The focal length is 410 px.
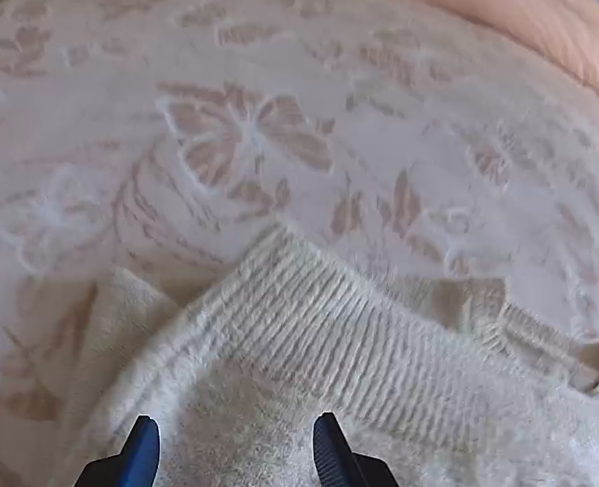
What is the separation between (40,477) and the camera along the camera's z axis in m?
0.126

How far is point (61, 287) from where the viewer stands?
0.182m

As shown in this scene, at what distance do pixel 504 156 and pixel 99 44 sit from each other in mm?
415

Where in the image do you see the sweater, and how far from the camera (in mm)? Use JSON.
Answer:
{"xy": [470, 461], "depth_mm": 156}

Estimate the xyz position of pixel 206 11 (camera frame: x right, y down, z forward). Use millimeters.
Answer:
(-95, -277, 421)

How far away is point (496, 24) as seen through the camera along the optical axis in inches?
30.24

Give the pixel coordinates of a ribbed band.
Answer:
(369,337)

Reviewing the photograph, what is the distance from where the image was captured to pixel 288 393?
0.154 metres

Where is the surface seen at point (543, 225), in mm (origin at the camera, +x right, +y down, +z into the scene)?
(232, -27, 343)

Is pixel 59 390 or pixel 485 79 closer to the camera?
pixel 59 390

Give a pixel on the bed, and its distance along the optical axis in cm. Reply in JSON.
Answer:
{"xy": [34, 148], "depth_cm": 23.3}

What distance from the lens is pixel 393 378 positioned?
173 millimetres

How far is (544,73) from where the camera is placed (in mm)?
713

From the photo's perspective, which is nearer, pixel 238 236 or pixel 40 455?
pixel 40 455

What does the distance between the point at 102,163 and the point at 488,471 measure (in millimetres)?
277

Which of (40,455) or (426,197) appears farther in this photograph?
(426,197)

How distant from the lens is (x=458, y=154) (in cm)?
36.1

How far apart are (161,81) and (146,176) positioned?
11.6 centimetres

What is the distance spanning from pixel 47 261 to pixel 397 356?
18.3 cm

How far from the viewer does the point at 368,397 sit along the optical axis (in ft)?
0.540
